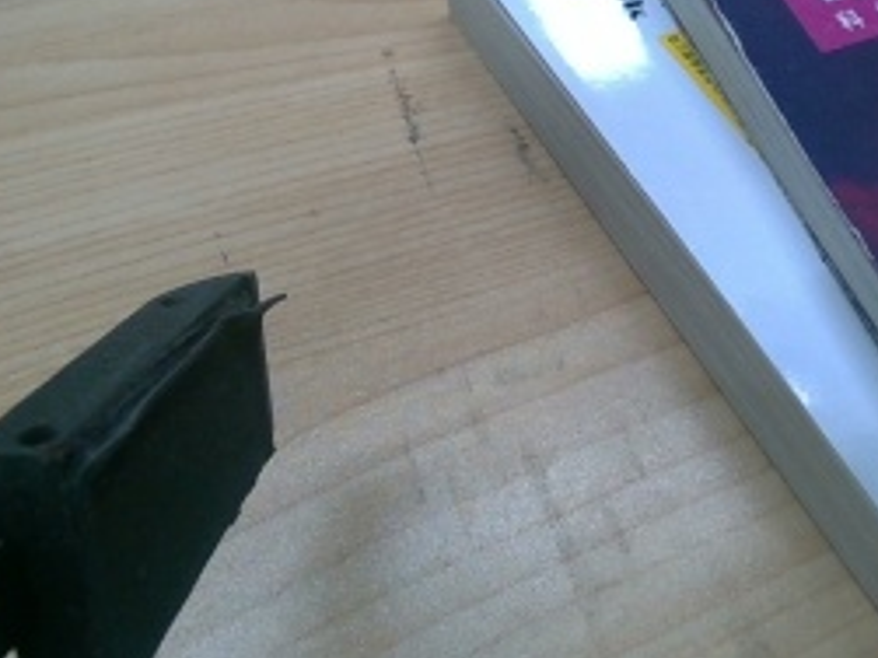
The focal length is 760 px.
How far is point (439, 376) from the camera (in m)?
0.134
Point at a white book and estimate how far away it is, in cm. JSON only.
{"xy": [564, 19], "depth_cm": 15.4}
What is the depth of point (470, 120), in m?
0.165
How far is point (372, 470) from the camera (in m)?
0.125
